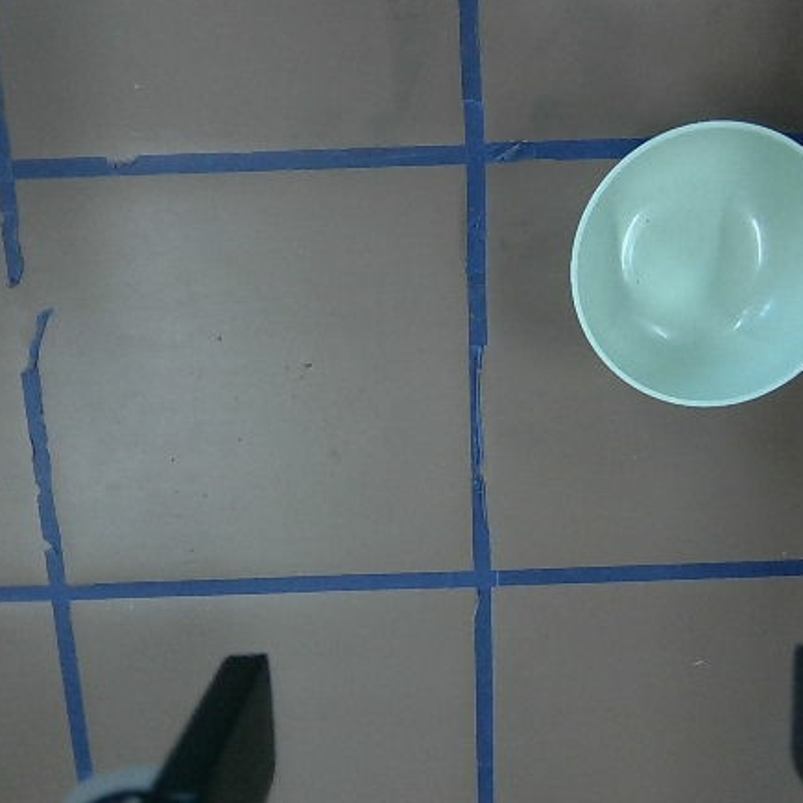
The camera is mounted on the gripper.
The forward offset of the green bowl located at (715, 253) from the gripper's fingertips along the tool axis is 30.3 centimetres.
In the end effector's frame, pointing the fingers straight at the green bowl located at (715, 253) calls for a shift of 12.0 centimetres to the right and 8.1 centimetres up.
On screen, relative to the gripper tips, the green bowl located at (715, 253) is higher.
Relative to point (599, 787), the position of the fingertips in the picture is higher.
